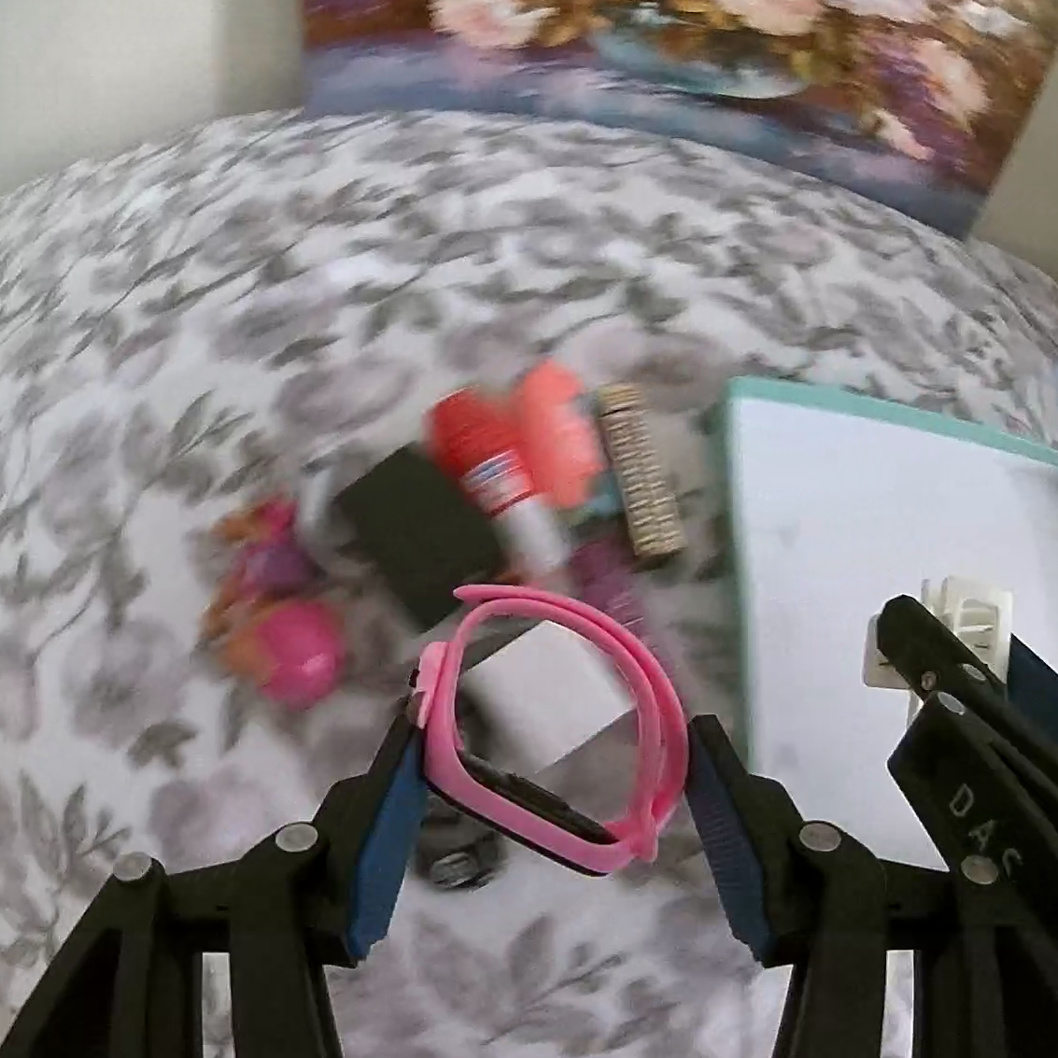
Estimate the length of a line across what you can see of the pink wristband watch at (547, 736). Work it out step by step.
Real span ≈ 4.8 cm
Opposite edges: (499, 828), (610, 618)
Span in the image = sqrt((610 - 499)^2 + (828 - 618)^2) = 238 px
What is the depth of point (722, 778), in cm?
8.9
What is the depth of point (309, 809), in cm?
19.2
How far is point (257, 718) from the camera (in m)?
0.201
